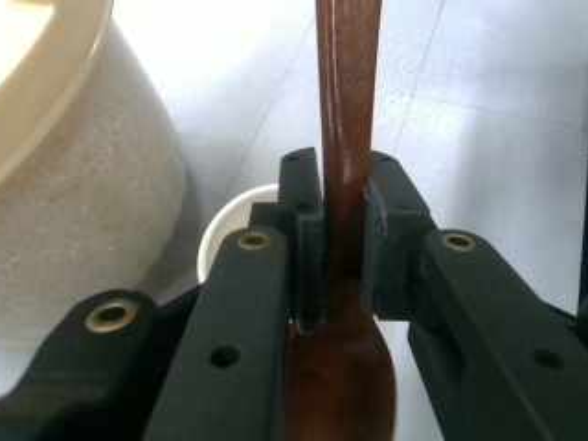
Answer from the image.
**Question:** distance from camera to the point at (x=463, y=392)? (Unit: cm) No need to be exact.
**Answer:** 6 cm

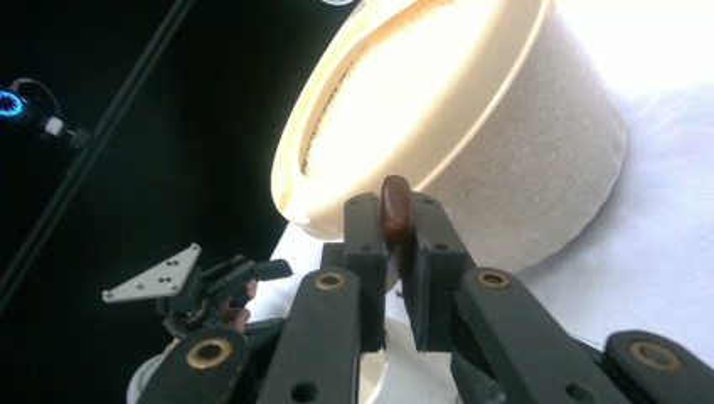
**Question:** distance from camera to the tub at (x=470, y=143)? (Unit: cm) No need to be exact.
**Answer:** 15 cm

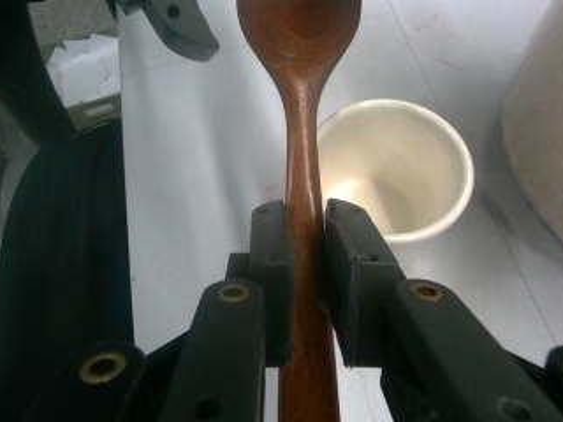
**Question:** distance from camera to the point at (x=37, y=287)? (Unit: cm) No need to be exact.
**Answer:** 28 cm

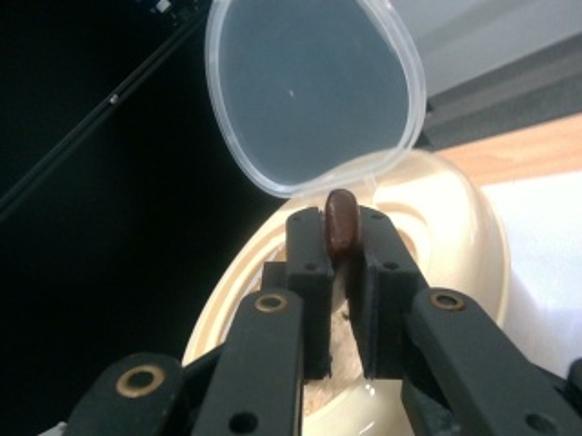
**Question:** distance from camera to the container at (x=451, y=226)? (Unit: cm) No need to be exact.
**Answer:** 16 cm

